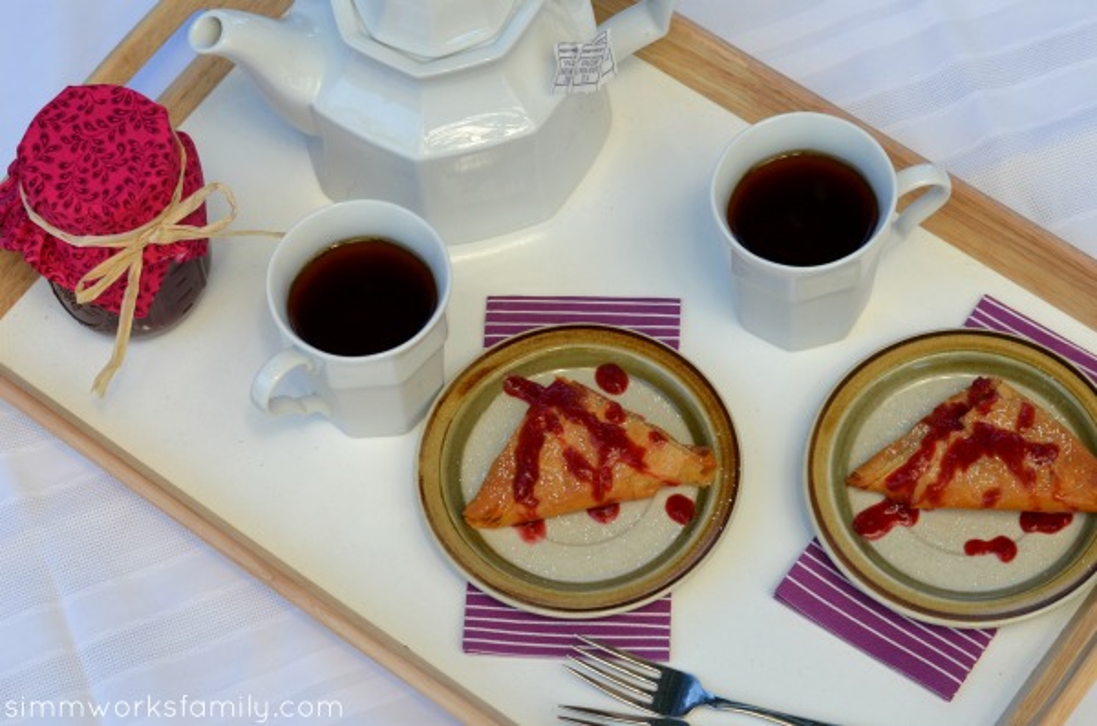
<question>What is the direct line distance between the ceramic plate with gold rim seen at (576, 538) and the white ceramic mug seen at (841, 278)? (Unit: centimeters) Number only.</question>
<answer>19.0</answer>
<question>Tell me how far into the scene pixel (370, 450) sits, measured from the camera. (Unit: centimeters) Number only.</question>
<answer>137.7</answer>
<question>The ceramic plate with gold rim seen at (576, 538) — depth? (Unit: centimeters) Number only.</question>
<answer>134.0</answer>
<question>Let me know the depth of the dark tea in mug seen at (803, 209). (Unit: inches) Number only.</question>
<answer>53.2</answer>
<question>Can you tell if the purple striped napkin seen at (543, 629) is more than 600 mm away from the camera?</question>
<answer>Yes</answer>
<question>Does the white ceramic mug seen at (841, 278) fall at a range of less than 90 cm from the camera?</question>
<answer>No</answer>
